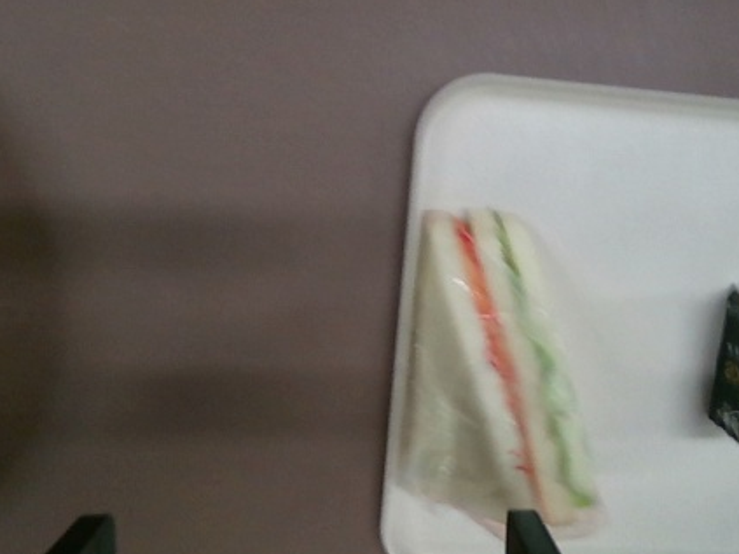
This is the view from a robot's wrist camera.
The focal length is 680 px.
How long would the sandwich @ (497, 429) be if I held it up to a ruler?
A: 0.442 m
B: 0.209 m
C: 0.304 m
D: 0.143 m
D: 0.143 m
